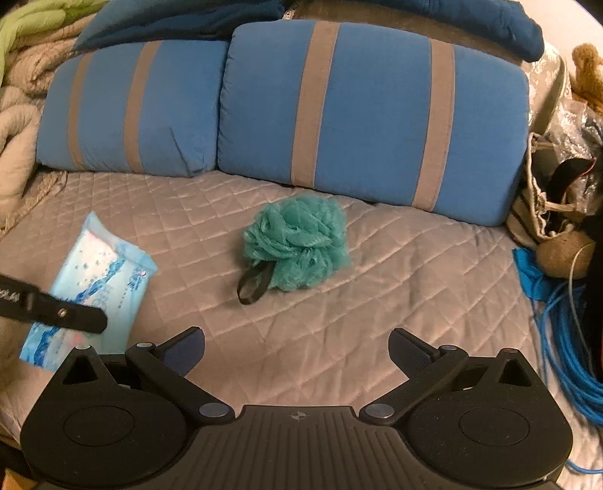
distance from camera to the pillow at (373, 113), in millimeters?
386 millimeters
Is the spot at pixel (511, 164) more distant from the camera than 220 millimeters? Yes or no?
Yes
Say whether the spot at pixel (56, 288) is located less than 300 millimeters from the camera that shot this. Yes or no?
Yes
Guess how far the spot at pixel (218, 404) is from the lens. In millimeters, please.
62 millimeters
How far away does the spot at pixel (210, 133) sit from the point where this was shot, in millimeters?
485 millimeters
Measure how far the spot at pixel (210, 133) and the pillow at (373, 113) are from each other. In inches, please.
12 inches
